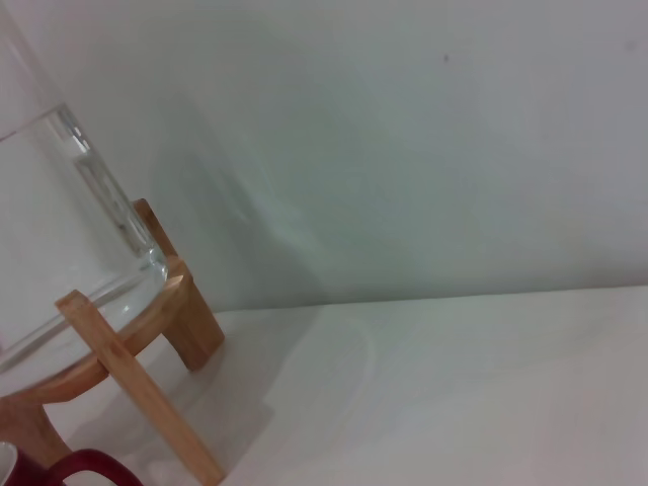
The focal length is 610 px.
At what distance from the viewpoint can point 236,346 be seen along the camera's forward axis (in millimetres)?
518

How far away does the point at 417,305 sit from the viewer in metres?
0.450

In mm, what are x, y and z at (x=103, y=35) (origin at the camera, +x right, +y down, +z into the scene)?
(-168, -155, 459)

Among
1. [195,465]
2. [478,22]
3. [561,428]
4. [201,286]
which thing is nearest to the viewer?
[561,428]

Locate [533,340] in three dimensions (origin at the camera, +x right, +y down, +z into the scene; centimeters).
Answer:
(12.0, 5.6, 36.4)

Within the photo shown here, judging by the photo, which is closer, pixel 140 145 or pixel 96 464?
pixel 96 464

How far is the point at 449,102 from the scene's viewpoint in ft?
1.212

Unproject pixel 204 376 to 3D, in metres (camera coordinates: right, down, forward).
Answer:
(-0.103, 0.106, 0.499)

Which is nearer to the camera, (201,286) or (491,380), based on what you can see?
(491,380)

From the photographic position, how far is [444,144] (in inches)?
15.19

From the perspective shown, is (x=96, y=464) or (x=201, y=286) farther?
(x=201, y=286)

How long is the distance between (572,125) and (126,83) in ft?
1.068

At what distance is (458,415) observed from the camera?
33.9cm

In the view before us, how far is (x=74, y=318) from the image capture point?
32.5cm

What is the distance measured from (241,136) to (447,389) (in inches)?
9.18

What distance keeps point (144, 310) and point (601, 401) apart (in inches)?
10.32

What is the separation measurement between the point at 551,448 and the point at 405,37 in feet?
0.770

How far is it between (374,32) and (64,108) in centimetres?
19.3

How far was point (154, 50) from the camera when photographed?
1.459ft

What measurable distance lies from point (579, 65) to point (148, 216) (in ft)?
1.048

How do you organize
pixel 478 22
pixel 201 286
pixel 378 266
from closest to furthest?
pixel 478 22
pixel 378 266
pixel 201 286

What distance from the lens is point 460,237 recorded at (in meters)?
0.420

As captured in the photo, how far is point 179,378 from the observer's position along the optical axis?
1.683 ft
